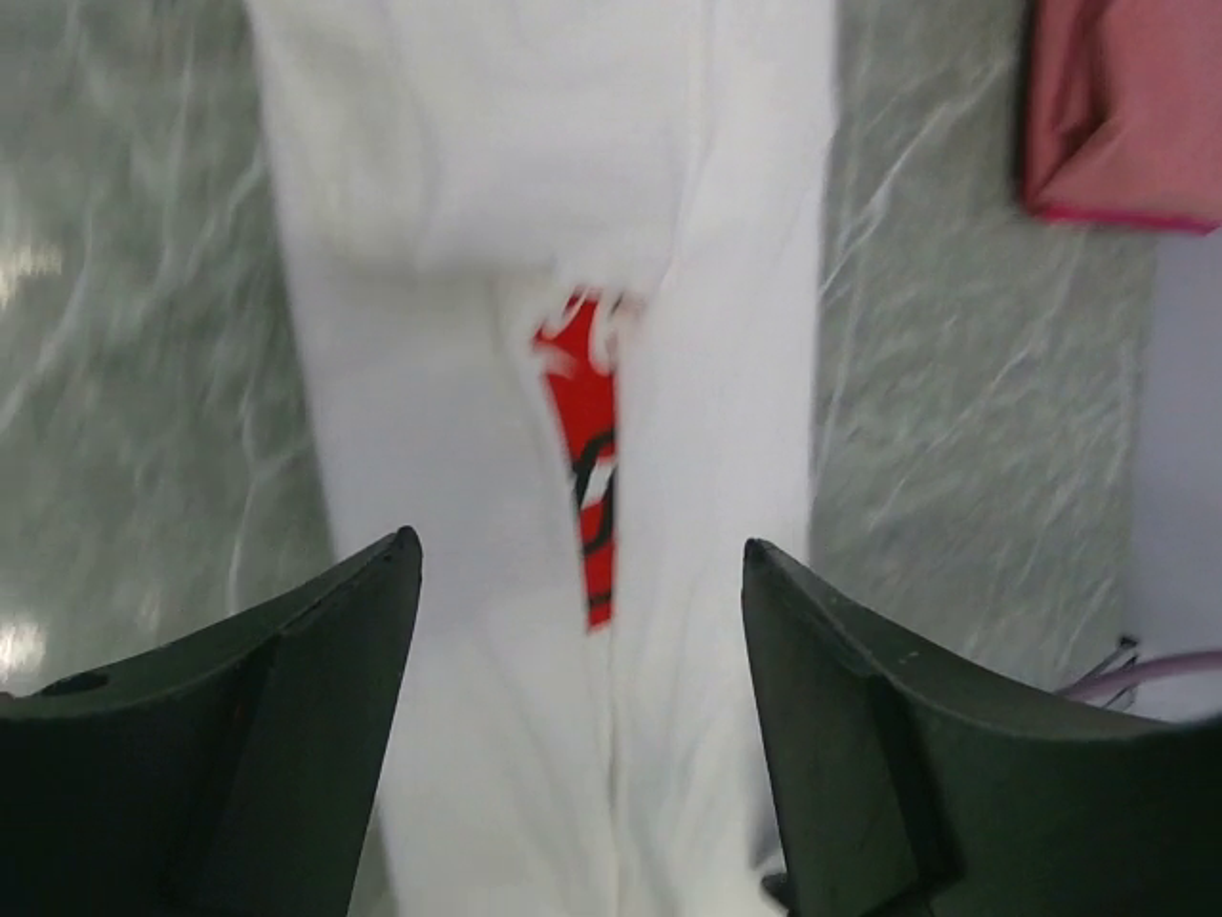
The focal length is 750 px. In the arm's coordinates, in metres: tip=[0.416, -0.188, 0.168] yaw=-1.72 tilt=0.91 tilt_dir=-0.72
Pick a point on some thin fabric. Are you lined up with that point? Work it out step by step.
Thin fabric: pixel (548, 205)
Spot straight below the gripper: (354, 454)
Gap right in the image ~ 0.081 m
Gap up in the image ~ 0.097 m
Image right, in the arm's axes = (cos(yaw), sin(yaw)) = (cos(-1.72), sin(-1.72)) = (-0.149, -0.989)
Image up, in the arm's axes = (-sin(yaw), cos(yaw)) = (0.989, -0.149)
Move = gap right * image right + gap up * image up = 0.081 * (-0.149, -0.989) + 0.097 * (0.989, -0.149) = (0.084, -0.095) m
New position = tip + move = (0.416, -0.188) + (0.084, -0.095) = (0.500, -0.283) m
Length of the move = sqrt(0.084**2 + (-0.095)**2) = 0.127 m
Lined up (within 0.02 m)? 0.127 >= 0.02, so no
